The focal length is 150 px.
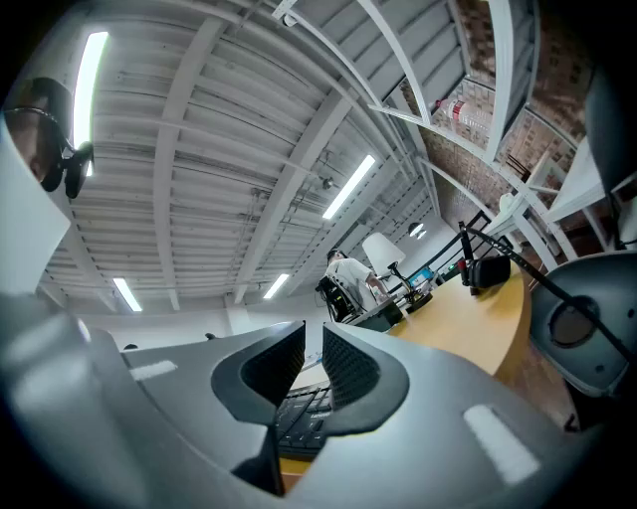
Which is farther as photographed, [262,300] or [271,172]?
[262,300]

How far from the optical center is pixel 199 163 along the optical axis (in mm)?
1445

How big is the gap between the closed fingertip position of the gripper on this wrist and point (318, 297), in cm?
596.6

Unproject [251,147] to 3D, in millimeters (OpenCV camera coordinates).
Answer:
(-749, -1203, 1426)

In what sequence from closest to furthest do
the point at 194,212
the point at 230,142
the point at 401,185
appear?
the point at 230,142
the point at 194,212
the point at 401,185

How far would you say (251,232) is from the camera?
2842 mm

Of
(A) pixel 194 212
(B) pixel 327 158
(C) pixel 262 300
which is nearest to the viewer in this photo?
(A) pixel 194 212

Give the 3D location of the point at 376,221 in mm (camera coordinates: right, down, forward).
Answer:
(1888, -1013, 4526)

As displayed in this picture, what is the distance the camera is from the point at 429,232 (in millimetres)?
4376

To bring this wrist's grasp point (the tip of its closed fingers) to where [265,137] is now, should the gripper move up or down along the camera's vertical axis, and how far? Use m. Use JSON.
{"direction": "up", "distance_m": 1.563}

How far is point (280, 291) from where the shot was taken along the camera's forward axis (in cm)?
522.9

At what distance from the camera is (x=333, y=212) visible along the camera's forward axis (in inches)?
97.37

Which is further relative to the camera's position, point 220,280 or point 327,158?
point 220,280

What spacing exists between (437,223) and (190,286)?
296.74 inches

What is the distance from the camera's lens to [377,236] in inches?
28.79

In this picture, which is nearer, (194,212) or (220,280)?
(194,212)

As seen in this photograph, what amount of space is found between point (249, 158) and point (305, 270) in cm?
369.9

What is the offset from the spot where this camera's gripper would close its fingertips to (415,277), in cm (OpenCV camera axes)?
(133.8, 28.3, 170.4)

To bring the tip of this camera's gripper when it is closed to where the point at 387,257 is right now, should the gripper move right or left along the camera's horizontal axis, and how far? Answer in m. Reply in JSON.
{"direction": "right", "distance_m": 0.334}

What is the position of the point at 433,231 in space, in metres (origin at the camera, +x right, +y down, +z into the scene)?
(3.912, -0.740, 4.298)

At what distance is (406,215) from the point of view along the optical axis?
4638 millimetres

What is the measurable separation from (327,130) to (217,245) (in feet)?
8.974

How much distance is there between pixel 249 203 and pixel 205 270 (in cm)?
208.2

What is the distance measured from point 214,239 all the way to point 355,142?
3.112 meters

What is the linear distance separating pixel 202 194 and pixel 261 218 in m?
1.062

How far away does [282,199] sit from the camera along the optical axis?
2.158m

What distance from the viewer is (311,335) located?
484.0cm
